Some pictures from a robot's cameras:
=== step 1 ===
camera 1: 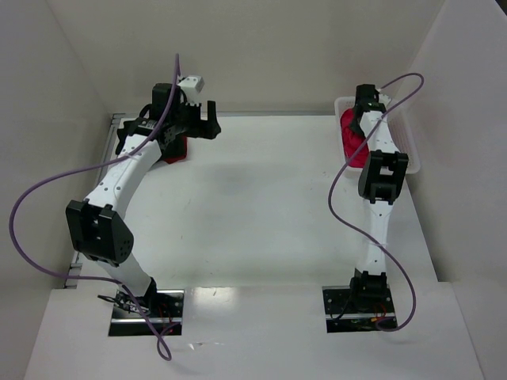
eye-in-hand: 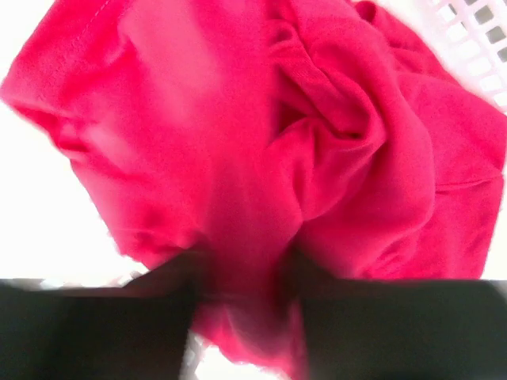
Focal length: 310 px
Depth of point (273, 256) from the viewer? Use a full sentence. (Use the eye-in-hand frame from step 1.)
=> The camera sees point (273, 256) at a depth of 11.9 cm.
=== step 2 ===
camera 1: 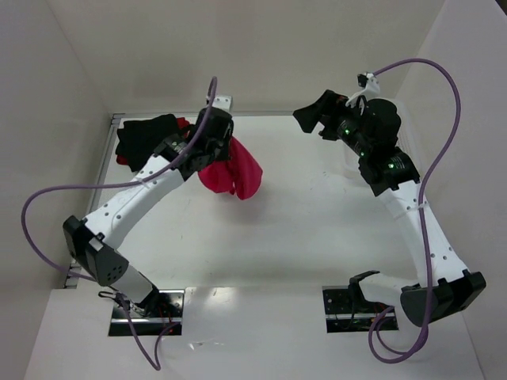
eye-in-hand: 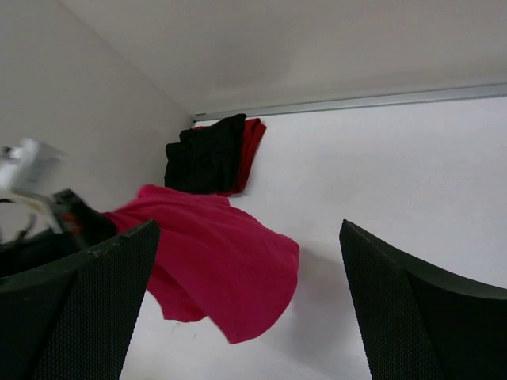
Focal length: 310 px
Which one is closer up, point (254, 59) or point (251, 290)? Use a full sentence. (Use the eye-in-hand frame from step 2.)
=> Comparing point (254, 59) and point (251, 290), the smaller distance from the camera belongs to point (251, 290).
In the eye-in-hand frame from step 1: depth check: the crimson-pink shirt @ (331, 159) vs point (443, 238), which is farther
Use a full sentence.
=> In terms of distance to the camera, between the crimson-pink shirt @ (331, 159) and point (443, 238) the larger belongs to point (443, 238).
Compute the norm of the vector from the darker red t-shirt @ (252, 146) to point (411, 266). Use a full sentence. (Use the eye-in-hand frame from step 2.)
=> The real-world distance between the darker red t-shirt @ (252, 146) and point (411, 266) is approximately 67.2 cm.
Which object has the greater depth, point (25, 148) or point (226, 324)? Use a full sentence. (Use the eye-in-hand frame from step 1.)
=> As for point (25, 148) and point (226, 324), the farther away is point (25, 148).
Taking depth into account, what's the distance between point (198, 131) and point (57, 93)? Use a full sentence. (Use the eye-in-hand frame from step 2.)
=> The direct distance between point (198, 131) and point (57, 93) works out to 33.2 cm.
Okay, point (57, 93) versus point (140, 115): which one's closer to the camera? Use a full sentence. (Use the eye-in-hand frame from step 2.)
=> Between point (57, 93) and point (140, 115), the lens is nearest to point (57, 93).
